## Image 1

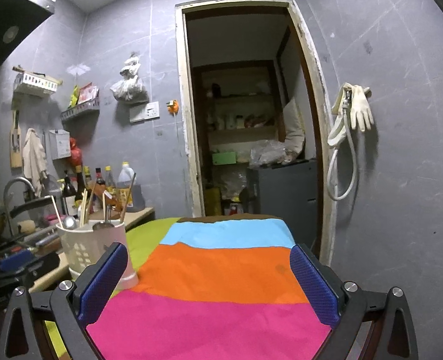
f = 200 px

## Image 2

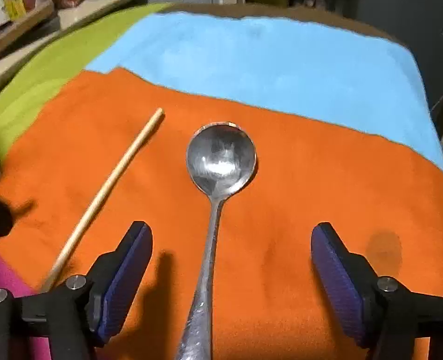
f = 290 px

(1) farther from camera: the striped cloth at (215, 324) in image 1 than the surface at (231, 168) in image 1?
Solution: nope
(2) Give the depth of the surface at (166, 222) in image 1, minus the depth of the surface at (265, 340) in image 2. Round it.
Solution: 55 centimetres
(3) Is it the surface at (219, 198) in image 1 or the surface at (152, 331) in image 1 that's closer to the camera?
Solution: the surface at (152, 331) in image 1
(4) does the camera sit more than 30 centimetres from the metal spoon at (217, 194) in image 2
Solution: nope
